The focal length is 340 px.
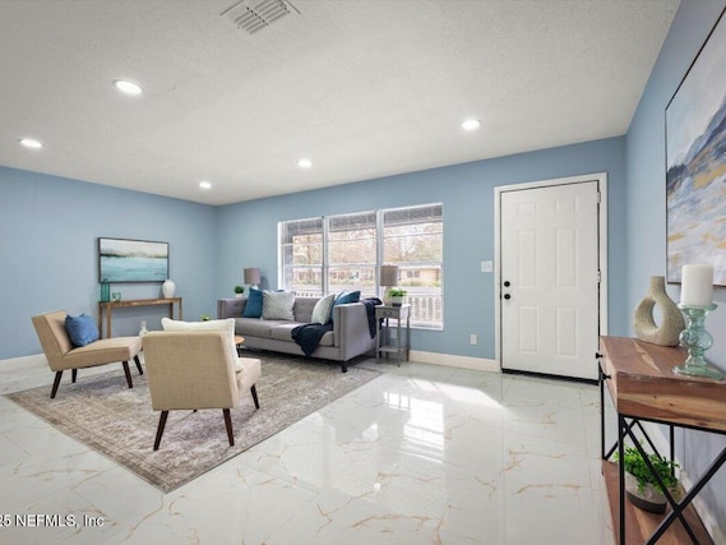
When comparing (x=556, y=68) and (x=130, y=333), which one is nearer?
(x=556, y=68)

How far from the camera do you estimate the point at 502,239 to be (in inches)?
153

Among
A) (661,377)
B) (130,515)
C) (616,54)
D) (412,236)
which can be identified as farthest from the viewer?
(412,236)

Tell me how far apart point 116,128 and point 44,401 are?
2.56 m

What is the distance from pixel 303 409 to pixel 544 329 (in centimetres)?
262

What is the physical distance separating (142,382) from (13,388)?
1.25m

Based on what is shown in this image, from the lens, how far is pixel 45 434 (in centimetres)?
255

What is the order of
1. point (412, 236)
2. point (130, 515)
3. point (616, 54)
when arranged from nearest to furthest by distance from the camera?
point (130, 515) → point (616, 54) → point (412, 236)

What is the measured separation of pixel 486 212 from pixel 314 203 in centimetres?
266

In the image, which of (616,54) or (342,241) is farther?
(342,241)

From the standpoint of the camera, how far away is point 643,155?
2465mm

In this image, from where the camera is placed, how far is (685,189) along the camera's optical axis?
1515 millimetres

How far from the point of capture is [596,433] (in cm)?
237

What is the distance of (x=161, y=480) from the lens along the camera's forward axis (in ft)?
6.41

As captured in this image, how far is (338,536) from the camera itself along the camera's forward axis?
1505 millimetres

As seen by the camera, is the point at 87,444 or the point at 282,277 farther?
the point at 282,277

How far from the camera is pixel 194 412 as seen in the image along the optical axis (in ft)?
9.48

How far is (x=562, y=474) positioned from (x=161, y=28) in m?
3.29

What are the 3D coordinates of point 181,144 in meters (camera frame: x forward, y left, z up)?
(3.53, 1.83, 1.29)

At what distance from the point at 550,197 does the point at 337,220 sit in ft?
9.47

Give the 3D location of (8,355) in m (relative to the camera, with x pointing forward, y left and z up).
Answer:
(4.27, 4.29, -1.01)

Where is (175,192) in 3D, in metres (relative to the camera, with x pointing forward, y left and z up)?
(5.55, 2.98, 1.28)

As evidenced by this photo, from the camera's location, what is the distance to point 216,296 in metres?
6.63
